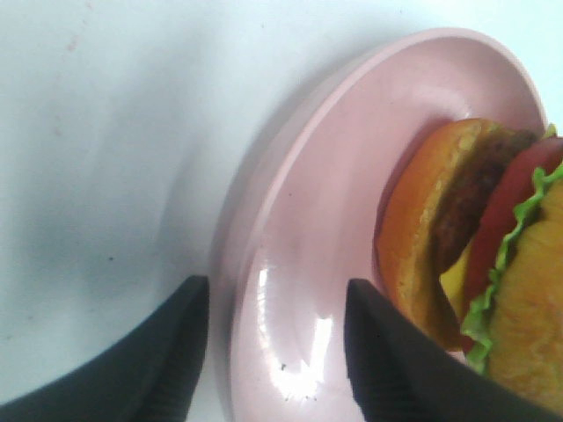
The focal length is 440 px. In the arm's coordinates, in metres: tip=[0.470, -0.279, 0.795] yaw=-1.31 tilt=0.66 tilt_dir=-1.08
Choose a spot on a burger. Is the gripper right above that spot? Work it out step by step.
Burger: pixel (479, 255)
Going straight down, the gripper lands at: (210, 266)
Error right in the image ≈ 0.077 m
Error up in the image ≈ 0.002 m
Image right, in the arm's axes = (cos(yaw), sin(yaw)) = (cos(-1.31), sin(-1.31)) = (0.258, -0.966)
Image up, in the arm's axes = (-sin(yaw), cos(yaw)) = (0.966, 0.258)
Move = error right * image right + error up * image up = 0.077 * (0.258, -0.966) + 0.002 * (0.966, 0.258) = (0.022, -0.074) m
Goal = tip + move = (0.470, -0.279) + (0.022, -0.074) = (0.492, -0.353) m
Distance to move = sqrt(0.022^2 + (-0.074)^2) = 0.077 m
Lined up (within 0.02 m)? 0.077 >= 0.02, so no
